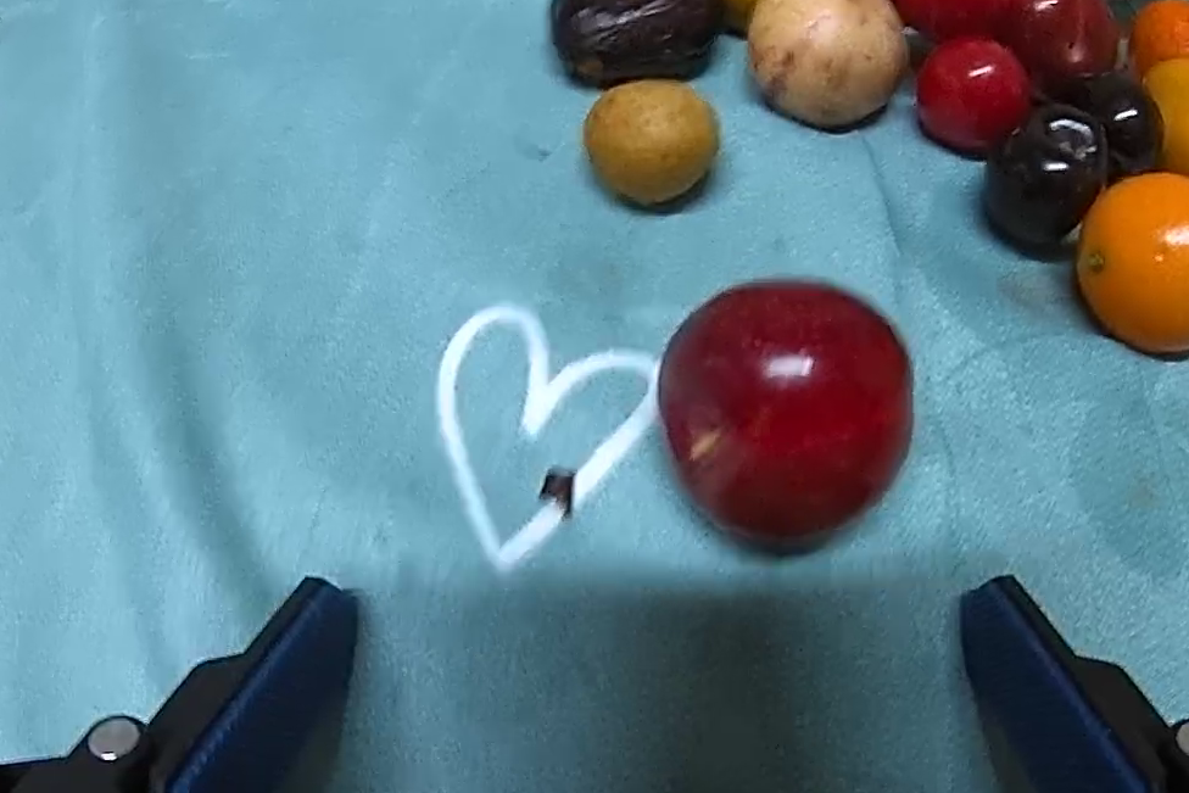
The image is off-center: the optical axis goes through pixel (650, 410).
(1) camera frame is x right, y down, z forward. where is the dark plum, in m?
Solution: [0.080, -0.039, 0.135]
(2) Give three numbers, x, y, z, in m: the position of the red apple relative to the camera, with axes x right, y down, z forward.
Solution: [0.017, 0.006, 0.094]
